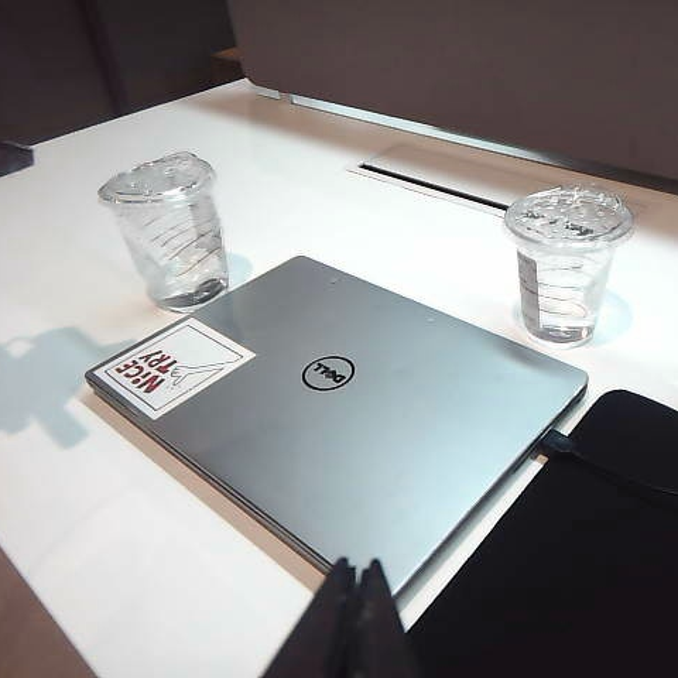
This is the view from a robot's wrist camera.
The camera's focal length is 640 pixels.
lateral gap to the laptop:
Left: 2 inches
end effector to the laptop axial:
12 inches
